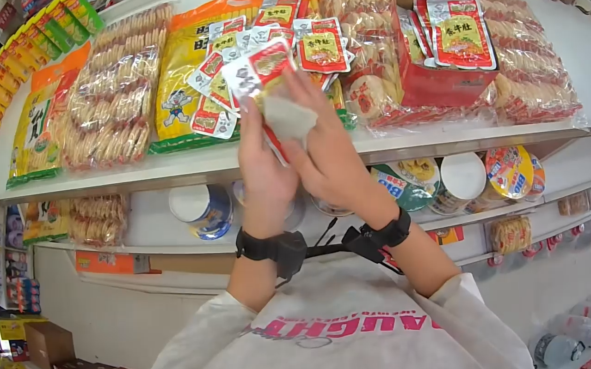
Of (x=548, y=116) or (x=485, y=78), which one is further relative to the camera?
(x=548, y=116)

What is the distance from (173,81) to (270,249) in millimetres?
399

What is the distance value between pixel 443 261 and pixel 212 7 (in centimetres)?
74.1

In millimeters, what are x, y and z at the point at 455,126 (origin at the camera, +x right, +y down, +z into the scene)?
(304, -106, 471)

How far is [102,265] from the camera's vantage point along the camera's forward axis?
0.973 m

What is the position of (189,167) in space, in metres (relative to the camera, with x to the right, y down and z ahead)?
(-0.184, -0.028, 0.471)

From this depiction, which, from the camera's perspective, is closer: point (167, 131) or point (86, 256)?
point (167, 131)

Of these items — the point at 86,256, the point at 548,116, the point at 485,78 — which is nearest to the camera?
the point at 485,78

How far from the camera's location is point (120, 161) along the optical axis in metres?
0.488

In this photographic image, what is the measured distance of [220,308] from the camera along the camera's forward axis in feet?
1.239

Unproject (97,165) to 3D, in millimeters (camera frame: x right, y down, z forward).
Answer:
(-419, -33, 493)

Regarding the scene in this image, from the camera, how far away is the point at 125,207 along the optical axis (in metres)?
0.780

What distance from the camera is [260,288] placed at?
40.5cm

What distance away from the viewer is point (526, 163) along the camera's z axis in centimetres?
50.9

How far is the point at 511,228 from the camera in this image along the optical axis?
0.922 metres

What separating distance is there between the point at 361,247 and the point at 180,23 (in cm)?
65.7

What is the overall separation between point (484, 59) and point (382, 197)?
0.794 ft

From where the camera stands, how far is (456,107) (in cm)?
43.0

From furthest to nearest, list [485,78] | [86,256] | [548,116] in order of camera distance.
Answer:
[86,256], [548,116], [485,78]

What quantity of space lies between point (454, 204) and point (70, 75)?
1.086m

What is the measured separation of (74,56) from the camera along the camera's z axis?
60.8cm

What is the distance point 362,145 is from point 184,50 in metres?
0.425
